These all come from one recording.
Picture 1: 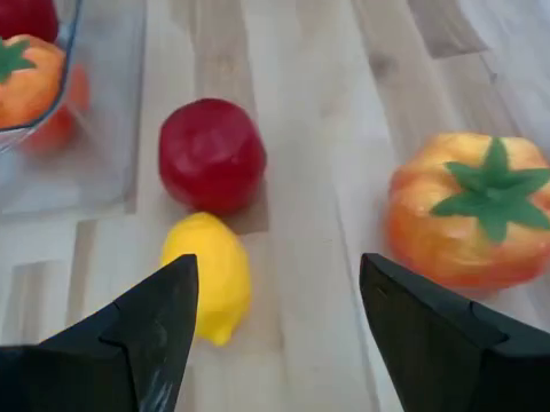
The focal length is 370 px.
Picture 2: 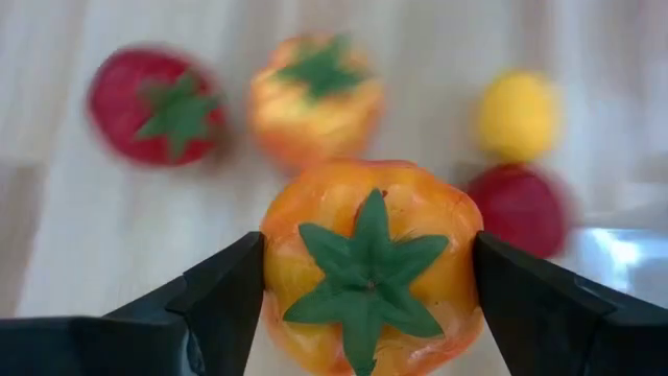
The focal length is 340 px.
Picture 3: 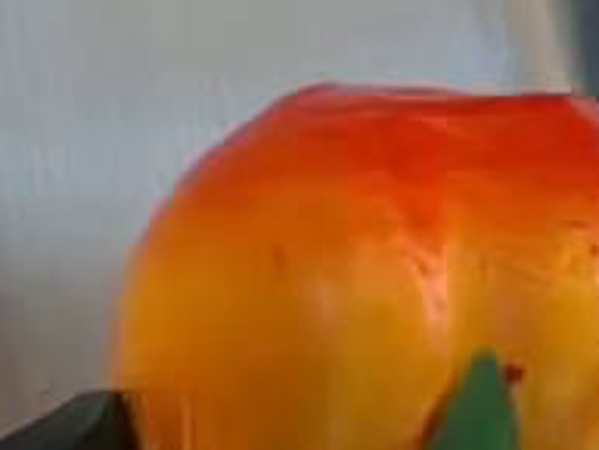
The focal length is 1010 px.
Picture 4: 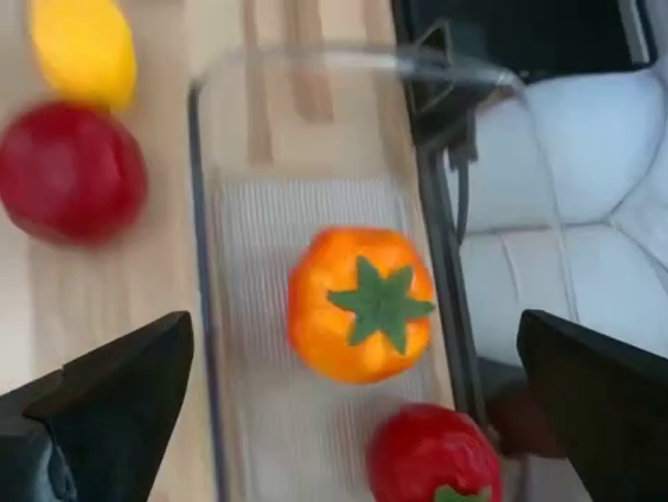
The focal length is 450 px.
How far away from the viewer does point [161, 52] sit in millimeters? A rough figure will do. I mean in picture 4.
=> 261 millimetres.
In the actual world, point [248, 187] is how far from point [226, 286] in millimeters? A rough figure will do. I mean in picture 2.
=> 152 millimetres.
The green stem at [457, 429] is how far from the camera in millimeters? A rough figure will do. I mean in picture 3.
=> 89 millimetres.
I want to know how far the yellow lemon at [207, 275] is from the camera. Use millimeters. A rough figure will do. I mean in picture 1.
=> 187 millimetres.
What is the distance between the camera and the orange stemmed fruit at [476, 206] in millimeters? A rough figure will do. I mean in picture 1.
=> 170 millimetres.
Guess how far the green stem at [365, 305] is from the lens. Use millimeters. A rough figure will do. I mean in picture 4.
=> 205 millimetres.
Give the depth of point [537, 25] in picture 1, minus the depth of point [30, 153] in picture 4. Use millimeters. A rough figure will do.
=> 107 millimetres.
